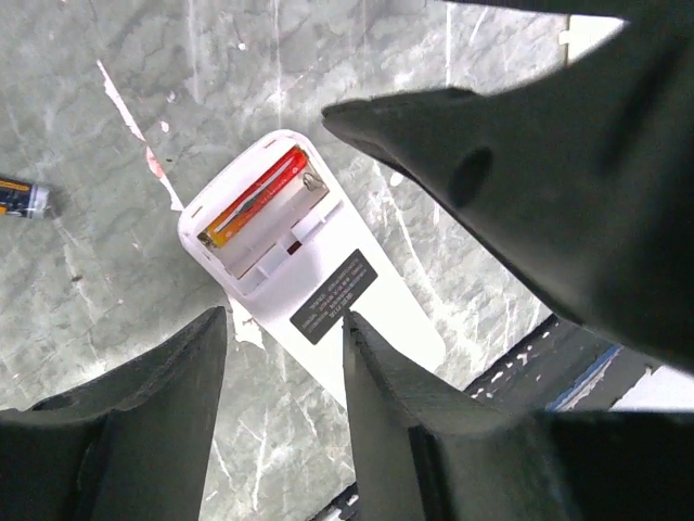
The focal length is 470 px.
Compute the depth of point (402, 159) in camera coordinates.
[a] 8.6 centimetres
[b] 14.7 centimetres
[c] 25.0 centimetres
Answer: [a] 8.6 centimetres
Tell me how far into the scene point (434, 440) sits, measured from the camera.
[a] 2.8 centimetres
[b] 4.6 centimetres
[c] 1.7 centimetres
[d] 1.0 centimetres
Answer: [b] 4.6 centimetres
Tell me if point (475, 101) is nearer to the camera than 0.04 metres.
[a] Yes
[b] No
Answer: [b] No
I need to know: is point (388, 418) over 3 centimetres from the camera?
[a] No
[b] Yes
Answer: [b] Yes
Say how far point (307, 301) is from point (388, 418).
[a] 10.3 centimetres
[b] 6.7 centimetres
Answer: [a] 10.3 centimetres
